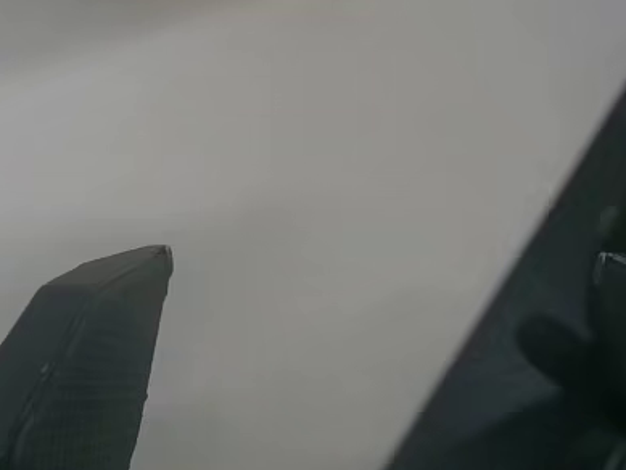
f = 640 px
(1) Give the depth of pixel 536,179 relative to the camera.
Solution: About 15.4 cm.
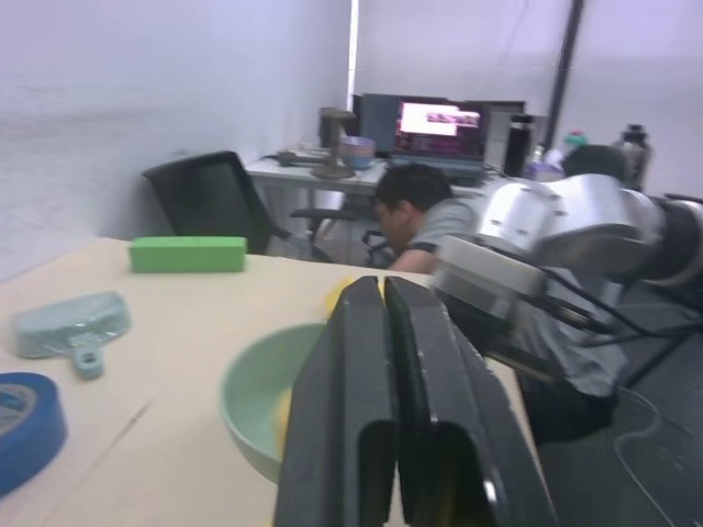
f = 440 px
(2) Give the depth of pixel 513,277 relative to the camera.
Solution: About 23.9 cm.
